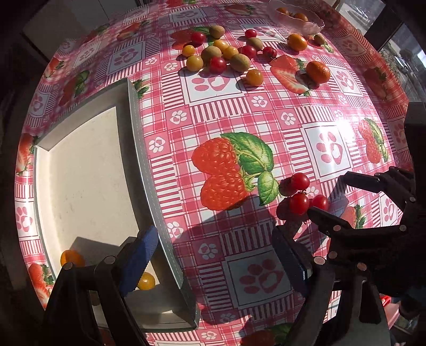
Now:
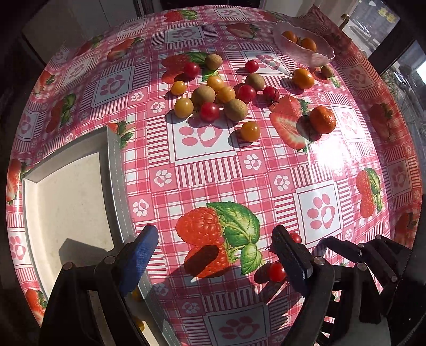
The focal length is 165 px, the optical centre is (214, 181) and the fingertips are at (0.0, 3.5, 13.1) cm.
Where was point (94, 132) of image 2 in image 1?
[114, 85]
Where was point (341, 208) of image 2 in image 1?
[348, 148]
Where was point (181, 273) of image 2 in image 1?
[197, 207]
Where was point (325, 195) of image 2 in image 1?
[330, 133]
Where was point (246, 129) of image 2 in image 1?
[251, 74]
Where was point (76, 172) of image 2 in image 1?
[92, 128]
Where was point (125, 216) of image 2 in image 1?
[143, 153]
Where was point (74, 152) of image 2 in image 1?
[91, 110]
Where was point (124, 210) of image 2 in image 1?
[142, 148]
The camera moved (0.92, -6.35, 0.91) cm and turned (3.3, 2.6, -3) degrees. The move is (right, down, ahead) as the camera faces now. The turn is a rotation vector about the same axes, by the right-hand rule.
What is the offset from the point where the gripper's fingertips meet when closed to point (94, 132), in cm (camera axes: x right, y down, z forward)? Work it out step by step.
Match in image 1: (114, 85)
Lens distortion: too large to triangulate
Depth by eye ≈ 14.4 cm
Right of the camera ≈ -13.5 cm
Down from the camera ≈ -5.5 cm
Offset = (right, down, depth) − fingertips = (-13.5, -5.5, 14.4) − (0.0, 3.5, 13.1) = (-13.5, -9.0, 1.3) cm
Would closing now pinch that exact spot? no
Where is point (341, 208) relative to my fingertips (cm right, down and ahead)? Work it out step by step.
Match in image 1: (348, 148)
Lens distortion: too large to triangulate
Depth by eye ≈ 17.2 cm
Right of the camera ≈ 17.3 cm
Down from the camera ≈ 3.7 cm
Offset = (right, down, depth) − fingertips = (17.3, 3.7, 17.2) − (0.0, 3.5, 13.1) = (17.3, 0.2, 4.1) cm
Would closing now pinch that exact spot? no
